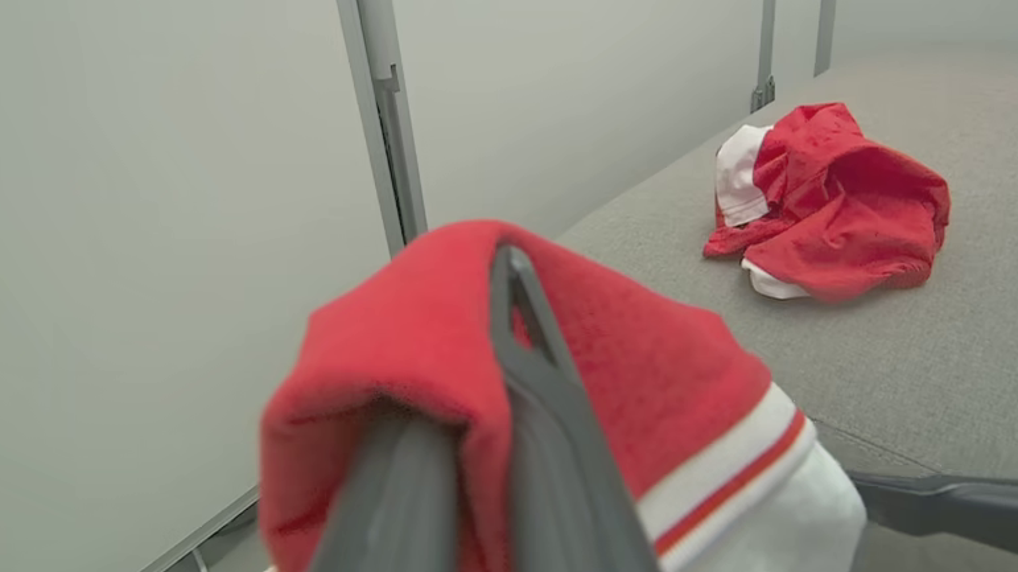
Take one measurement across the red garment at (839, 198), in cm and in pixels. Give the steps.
Real size ≈ 12.5 cm
Edges: (805, 288), (864, 135)
Size in the image = √((864 - 805)² + (288 - 135)²) = 164 px
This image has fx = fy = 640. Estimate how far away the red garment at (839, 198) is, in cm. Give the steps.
Depth = focal length × real size / size in the image = 640 × 12.5 / 164 = 48.8 cm
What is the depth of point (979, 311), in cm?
44.6
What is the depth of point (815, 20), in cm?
144.2
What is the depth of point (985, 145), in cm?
67.3
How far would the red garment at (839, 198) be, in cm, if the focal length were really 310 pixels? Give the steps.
Depth = focal length × real size / size in the image = 310 × 12.5 / 164 = 23.6 cm
